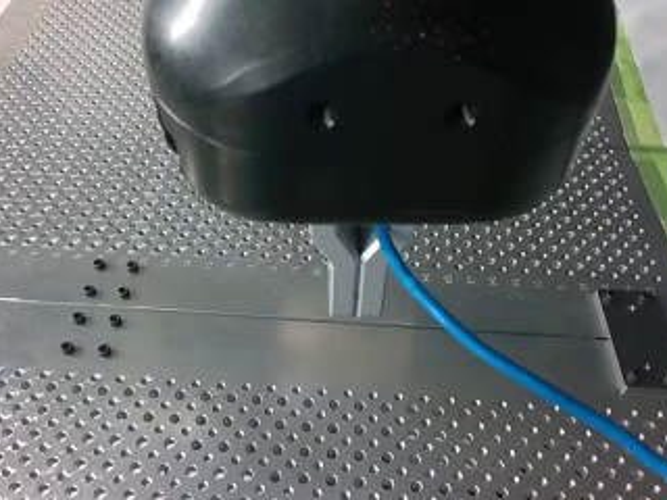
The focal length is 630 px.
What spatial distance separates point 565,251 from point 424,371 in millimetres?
200

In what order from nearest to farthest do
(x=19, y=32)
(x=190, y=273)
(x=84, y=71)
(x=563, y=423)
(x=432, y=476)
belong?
(x=432, y=476)
(x=563, y=423)
(x=190, y=273)
(x=84, y=71)
(x=19, y=32)

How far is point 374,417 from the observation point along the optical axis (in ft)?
1.58

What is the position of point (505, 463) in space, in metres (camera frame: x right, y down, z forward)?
(0.125, 0.155, 0.462)

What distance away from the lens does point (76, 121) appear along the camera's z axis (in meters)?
0.71

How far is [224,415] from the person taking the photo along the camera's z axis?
0.47 m

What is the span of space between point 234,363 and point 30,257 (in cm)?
22.4

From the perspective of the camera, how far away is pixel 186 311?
0.54 meters

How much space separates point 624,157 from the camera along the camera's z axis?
707 millimetres

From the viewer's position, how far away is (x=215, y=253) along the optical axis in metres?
0.58

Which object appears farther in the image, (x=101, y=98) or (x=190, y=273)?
(x=101, y=98)

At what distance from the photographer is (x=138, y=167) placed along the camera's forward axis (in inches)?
25.99

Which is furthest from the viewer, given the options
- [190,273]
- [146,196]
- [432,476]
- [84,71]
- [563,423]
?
[84,71]

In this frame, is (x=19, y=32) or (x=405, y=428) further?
(x=19, y=32)

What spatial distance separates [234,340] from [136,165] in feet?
0.82

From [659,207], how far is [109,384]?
0.55 metres

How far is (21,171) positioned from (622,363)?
1.955 feet

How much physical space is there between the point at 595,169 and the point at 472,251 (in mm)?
192

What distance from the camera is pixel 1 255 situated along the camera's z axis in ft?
1.87

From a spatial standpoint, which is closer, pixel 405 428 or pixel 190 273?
pixel 405 428

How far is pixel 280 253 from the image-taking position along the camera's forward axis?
0.59 metres

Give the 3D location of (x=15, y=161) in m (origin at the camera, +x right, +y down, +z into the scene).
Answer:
(-0.334, -0.093, 0.659)

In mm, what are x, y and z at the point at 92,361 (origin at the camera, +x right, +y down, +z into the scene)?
(-193, 90, 500)
